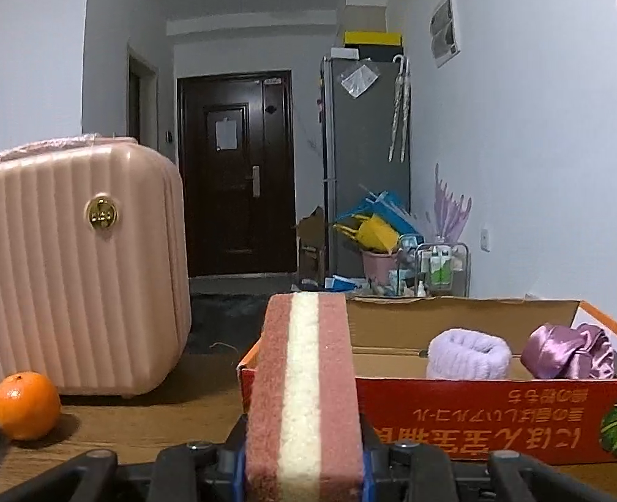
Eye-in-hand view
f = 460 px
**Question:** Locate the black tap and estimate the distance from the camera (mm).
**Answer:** I can't tell, because I don't see any black tap.

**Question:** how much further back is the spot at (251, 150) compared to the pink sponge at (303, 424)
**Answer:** 4532 millimeters

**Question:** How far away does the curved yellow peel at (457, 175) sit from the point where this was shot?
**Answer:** I'd need a view that shows the curved yellow peel, and this one doesn't.

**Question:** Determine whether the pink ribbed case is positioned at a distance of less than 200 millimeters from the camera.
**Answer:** No

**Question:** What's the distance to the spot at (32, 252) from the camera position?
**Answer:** 357 millimeters

